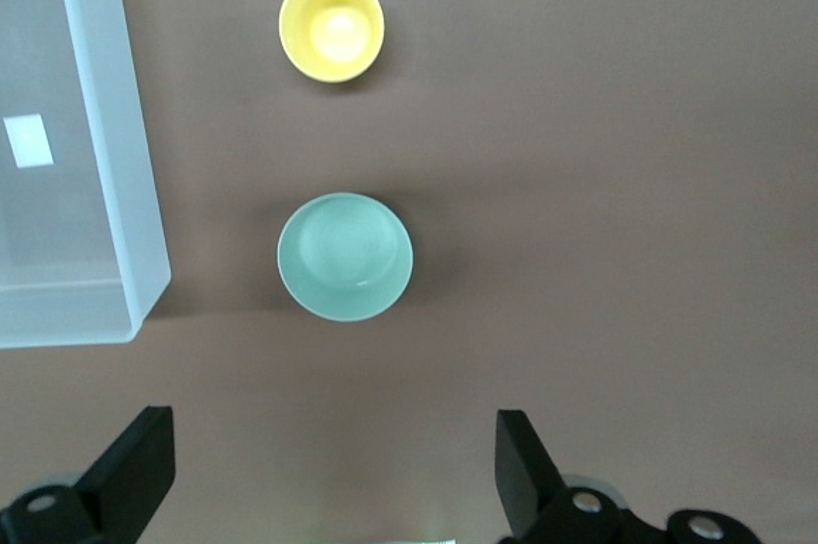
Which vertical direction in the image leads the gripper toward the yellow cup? up
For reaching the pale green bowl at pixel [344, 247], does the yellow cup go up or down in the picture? down
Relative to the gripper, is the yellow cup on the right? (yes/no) no
